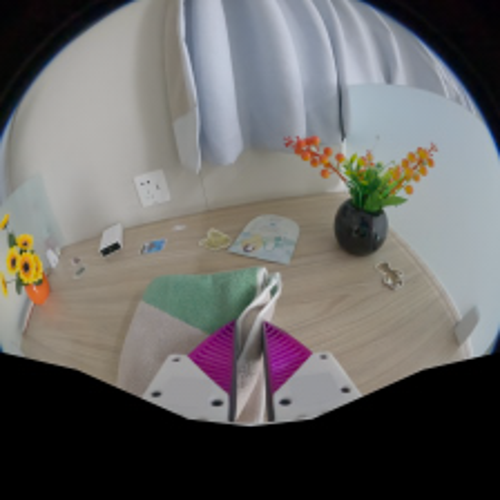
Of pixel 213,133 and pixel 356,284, pixel 213,133 is higher.
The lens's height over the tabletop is 224 millimeters.
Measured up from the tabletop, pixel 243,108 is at 248 millimeters.
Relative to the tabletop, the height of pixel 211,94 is 277 millimeters.
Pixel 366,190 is 118 millimeters above the tabletop.
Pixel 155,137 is 222 millimeters above the tabletop.
